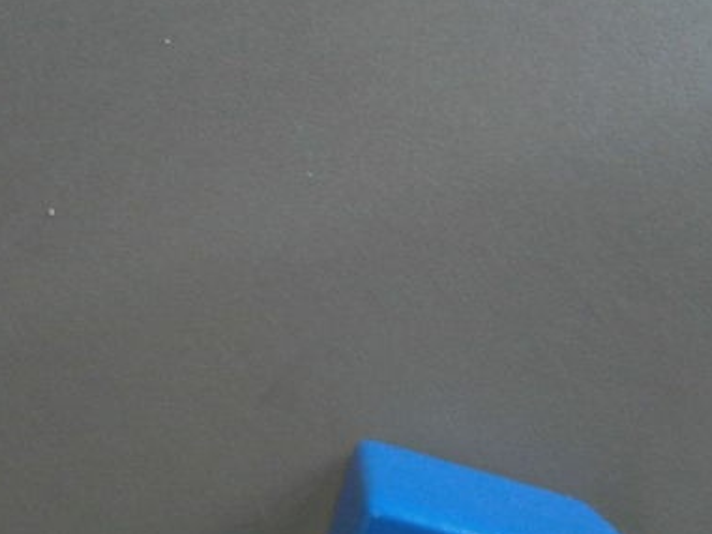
What distance is the point at 308,295 from the camera at in m? -> 0.183 metres
the depth at the point at 362,407 in m? -> 0.183 metres
Estimate depth: the point at 47,270. In m, please. -> 0.181 metres
Range to the point at 167,439 in m? -> 0.182 metres
Camera distance of the point at 553,298 in m? -> 0.184 metres
